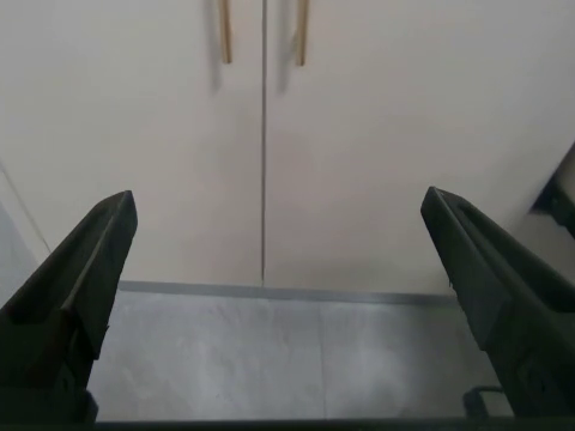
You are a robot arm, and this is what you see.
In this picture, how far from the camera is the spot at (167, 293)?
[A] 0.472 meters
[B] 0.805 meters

[B]

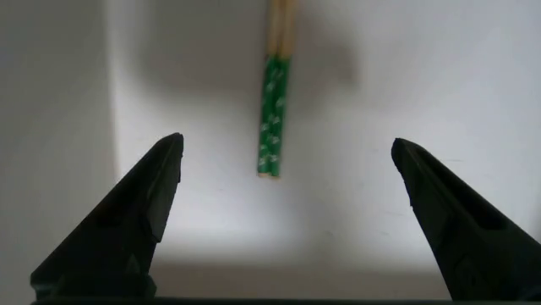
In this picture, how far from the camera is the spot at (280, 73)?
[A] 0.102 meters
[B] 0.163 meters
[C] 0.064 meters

[B]

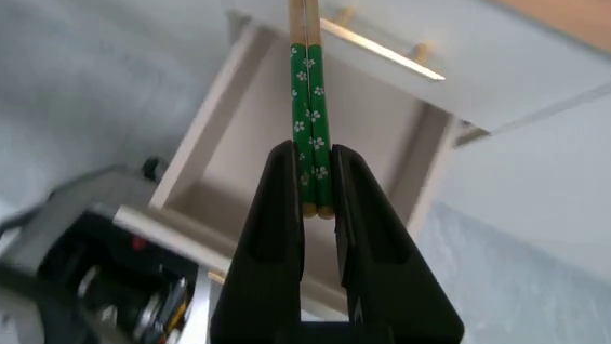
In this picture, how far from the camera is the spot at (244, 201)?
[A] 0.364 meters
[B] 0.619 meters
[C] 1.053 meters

[B]

